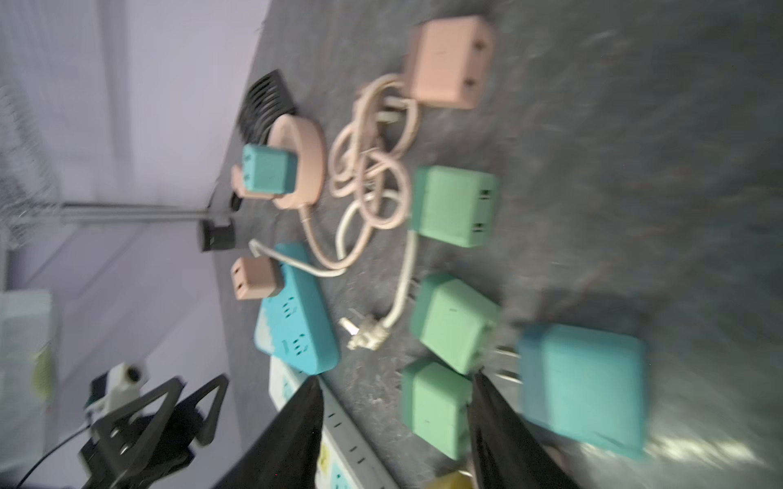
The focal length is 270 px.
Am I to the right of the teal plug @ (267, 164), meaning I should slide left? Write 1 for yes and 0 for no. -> 1
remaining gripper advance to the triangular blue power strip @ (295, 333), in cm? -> 16.8 cm along the approach axis.
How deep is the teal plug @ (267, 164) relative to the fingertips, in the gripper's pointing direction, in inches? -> Looks like 8.3 in.
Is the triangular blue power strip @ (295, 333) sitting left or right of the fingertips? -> Left, judging by the image.
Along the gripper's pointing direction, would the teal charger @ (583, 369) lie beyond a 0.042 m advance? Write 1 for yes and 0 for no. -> 0
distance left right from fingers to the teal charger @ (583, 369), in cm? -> Just about 8.1 cm right.
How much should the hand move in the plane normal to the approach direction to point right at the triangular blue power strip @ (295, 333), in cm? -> The gripper should go 10.9 cm left and 13.6 cm down.
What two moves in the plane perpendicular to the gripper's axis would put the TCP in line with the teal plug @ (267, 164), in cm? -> To center the teal plug @ (267, 164) on the tool axis, the gripper moves 12.5 cm left and 2.9 cm up.
